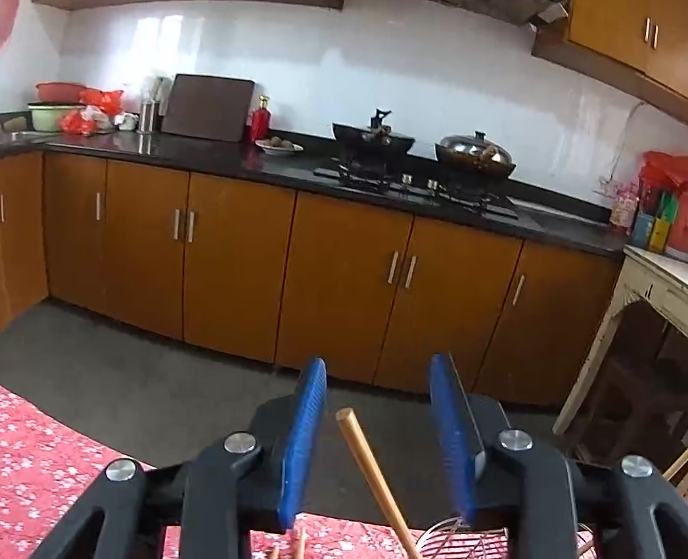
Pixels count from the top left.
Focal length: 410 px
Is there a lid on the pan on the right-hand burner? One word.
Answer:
Yes
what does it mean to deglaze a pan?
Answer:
Loosening browned bits with liquid
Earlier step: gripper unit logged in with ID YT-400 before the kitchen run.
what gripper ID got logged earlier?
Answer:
YT-400
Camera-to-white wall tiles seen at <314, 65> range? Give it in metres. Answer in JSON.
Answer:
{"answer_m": 1.61}
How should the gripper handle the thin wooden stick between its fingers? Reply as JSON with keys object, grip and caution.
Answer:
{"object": "thin wooden stick", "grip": "close both fingers gently around the shaft", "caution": "avoid squeezing hard or bending it"}
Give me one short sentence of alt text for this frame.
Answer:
A robot gripper with blue-padded fingers faces a kitchen with wooden cabinets and a dark countertop.
